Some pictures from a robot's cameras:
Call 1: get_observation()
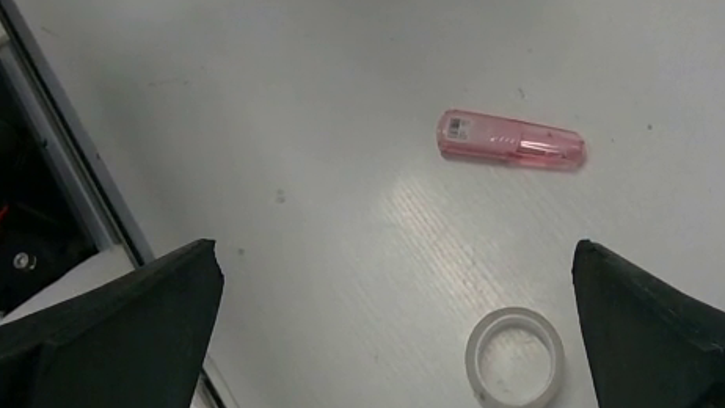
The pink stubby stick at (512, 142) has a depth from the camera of 35.4 centimetres.
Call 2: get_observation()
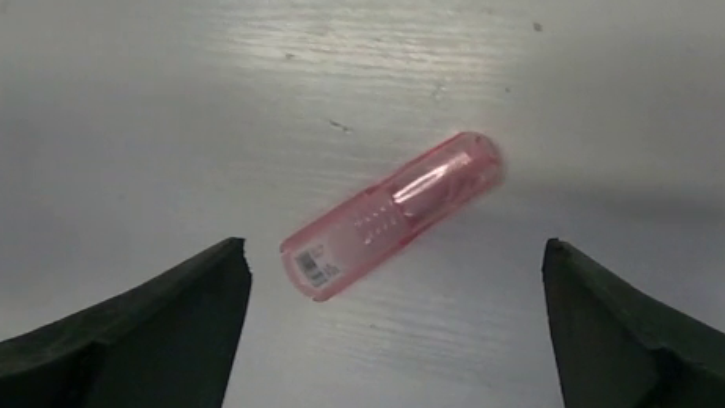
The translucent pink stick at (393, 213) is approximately 2.4 centimetres in width.
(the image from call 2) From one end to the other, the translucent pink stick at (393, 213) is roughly 8.7 centimetres.
